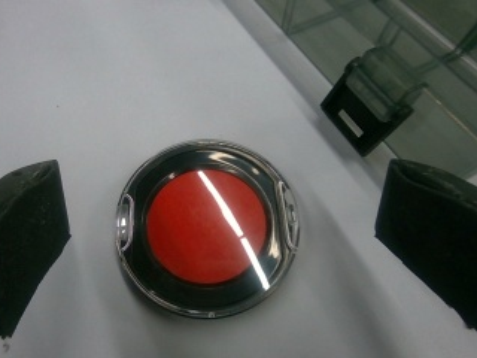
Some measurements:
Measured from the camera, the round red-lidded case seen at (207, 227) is 4 inches away.
